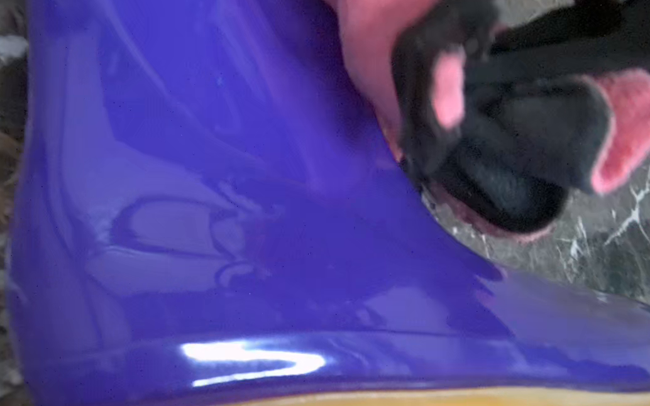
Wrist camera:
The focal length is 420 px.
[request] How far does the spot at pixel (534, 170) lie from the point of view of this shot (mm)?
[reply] approx. 166mm
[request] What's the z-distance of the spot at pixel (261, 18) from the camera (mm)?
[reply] approx. 157mm
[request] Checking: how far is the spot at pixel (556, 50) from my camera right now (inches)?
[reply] approx. 6.4in
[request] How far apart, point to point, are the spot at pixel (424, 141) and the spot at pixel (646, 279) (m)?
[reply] approx. 0.398m
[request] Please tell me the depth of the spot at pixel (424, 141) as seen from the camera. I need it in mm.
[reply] approx. 141mm
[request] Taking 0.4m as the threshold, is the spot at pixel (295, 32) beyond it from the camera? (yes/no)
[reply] no
